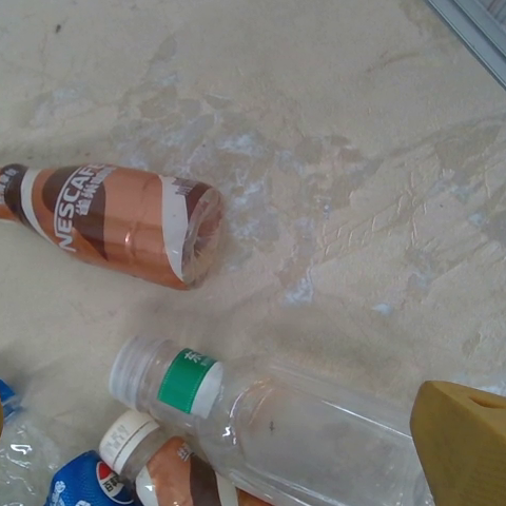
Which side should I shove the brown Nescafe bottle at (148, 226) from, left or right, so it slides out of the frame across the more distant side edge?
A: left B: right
A
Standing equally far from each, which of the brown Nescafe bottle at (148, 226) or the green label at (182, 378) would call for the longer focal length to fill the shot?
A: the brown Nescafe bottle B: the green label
B
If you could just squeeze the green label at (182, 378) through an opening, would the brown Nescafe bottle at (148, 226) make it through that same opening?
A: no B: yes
A
